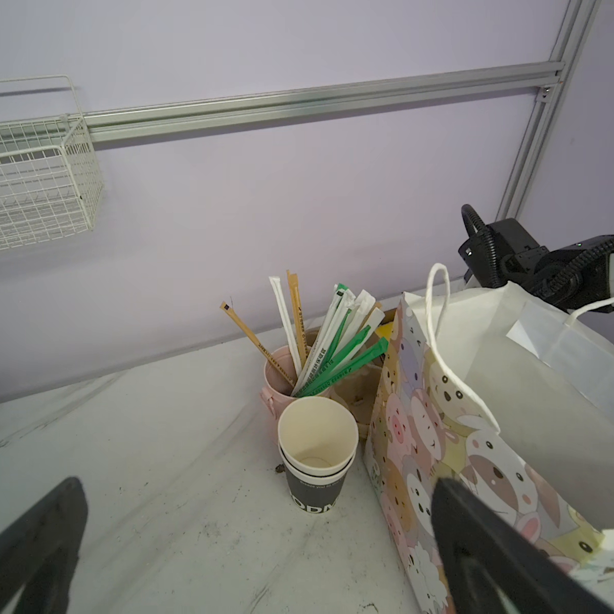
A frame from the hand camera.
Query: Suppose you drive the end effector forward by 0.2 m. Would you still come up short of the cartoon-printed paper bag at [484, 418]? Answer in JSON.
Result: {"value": false}
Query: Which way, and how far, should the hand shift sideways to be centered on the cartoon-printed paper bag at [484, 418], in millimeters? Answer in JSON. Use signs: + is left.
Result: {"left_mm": -144}
